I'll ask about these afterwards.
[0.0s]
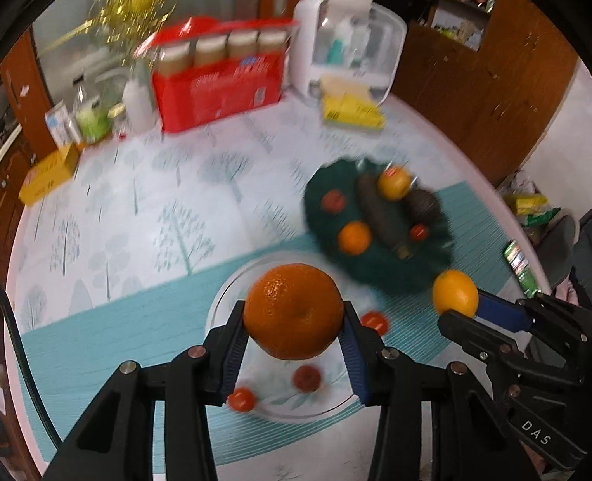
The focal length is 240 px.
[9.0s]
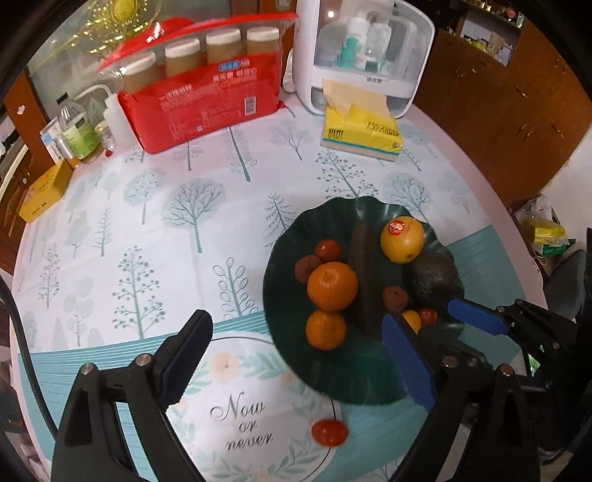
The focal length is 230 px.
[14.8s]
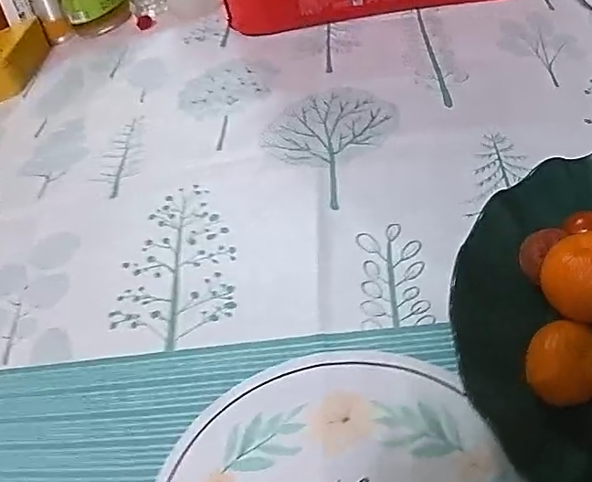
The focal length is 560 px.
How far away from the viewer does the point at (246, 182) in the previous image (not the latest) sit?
I'd estimate 311 millimeters.
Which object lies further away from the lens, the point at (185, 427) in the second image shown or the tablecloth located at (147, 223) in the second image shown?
The tablecloth located at (147, 223) in the second image shown lies farther out.
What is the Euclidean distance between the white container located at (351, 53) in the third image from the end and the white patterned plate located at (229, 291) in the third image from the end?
~565 millimeters
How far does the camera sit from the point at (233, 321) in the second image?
Depth: 227 millimeters.
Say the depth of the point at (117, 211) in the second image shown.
281 millimeters or so.
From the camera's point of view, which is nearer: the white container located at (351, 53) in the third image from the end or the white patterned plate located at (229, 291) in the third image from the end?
Closer: the white patterned plate
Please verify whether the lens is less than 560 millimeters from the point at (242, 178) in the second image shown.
Yes.
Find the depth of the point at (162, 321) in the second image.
Around 219 millimeters.
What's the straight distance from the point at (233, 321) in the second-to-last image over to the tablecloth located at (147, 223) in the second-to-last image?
Somewhere around 190 millimeters.
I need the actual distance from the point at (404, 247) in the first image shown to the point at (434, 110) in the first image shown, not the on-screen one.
Roughly 1979 millimeters in a straight line.
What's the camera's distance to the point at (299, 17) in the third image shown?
Approximately 490 millimeters.
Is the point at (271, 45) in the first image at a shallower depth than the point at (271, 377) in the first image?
No.
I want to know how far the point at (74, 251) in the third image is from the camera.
I'd estimate 376 millimeters.
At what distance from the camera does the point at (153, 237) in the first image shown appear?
292 millimeters from the camera.
